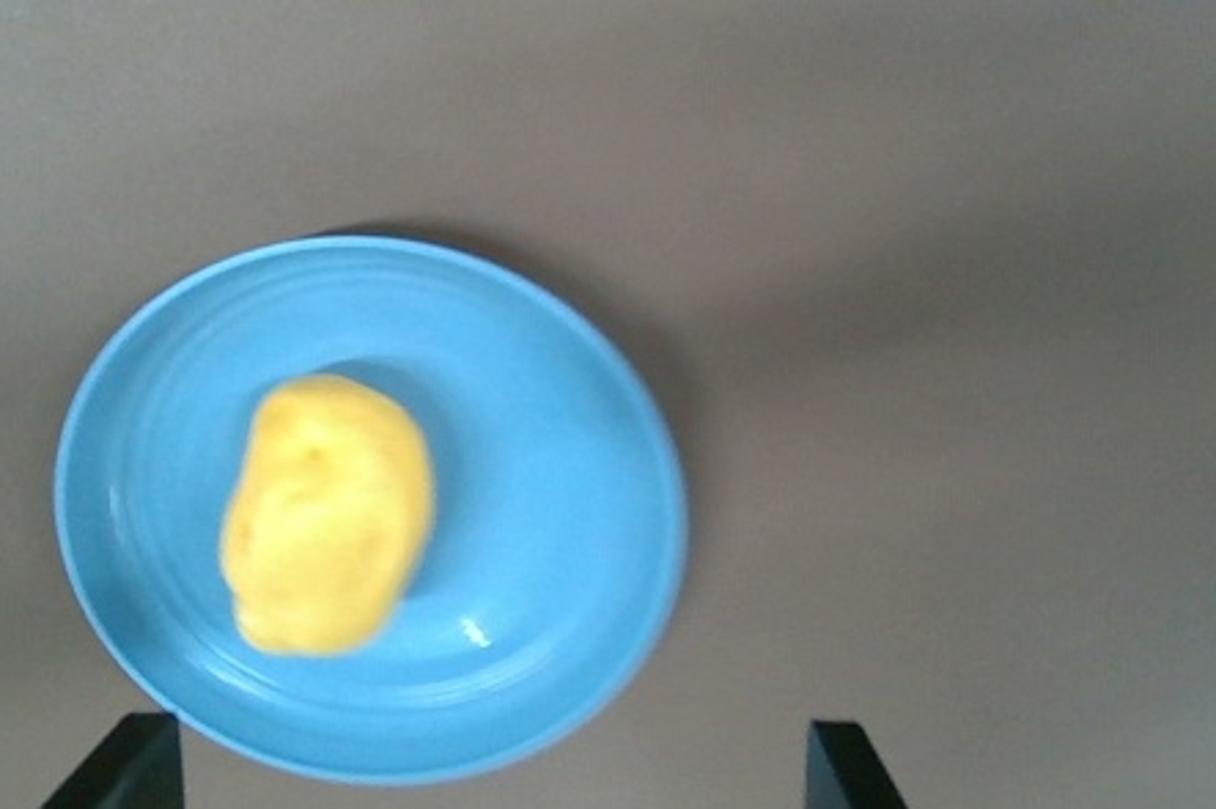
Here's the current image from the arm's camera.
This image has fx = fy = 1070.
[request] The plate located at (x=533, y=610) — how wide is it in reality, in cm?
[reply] 19.9 centimeters
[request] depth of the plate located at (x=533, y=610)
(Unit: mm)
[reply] Around 365 millimeters.
